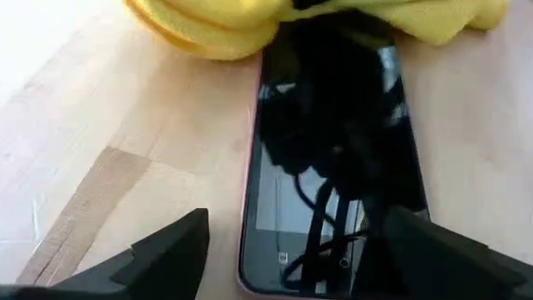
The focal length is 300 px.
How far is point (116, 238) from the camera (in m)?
0.10
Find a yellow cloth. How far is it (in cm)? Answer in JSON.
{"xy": [220, 29], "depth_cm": 12.9}
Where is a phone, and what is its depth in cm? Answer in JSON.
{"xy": [334, 167], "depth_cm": 12.1}
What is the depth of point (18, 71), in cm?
12.9
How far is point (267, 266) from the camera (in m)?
0.10
